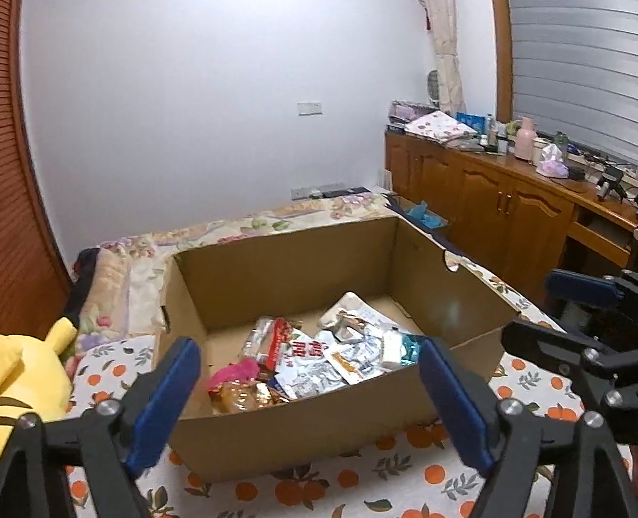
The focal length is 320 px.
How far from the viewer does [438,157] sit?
5.916 feet

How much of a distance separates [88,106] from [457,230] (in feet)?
7.981

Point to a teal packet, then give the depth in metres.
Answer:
[410, 349], 0.333 metres

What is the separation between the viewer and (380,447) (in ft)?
0.874

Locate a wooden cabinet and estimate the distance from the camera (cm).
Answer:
(522, 217), 130.9 cm

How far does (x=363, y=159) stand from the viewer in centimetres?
233.1

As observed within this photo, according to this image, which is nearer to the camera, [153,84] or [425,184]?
[153,84]

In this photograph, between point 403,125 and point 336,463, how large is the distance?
2226 mm

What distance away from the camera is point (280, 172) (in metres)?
2.150

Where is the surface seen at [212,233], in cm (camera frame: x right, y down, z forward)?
(-46.0, -10.9, 132.3)

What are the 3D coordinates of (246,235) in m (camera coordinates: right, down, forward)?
(-0.301, -0.099, 1.306)

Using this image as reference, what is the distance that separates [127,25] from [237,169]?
4.140 ft

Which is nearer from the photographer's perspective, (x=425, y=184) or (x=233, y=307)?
(x=233, y=307)

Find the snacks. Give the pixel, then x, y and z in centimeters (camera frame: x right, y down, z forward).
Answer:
(314,362), at (-0.5, 11.8, 35.0)

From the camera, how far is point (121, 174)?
5.647 feet

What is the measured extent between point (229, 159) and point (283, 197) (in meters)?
0.486

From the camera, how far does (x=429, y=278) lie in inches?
14.93

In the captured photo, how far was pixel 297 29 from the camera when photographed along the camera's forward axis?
1695 millimetres

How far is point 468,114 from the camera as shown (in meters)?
1.785

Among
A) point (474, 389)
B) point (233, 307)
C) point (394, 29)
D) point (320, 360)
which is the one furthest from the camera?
point (394, 29)

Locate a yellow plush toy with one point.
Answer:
(18, 378)

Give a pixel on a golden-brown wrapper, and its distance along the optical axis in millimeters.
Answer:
(239, 394), 291 millimeters

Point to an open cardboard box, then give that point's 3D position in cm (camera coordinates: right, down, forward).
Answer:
(309, 425), at (-0.6, 11.9, 20.7)
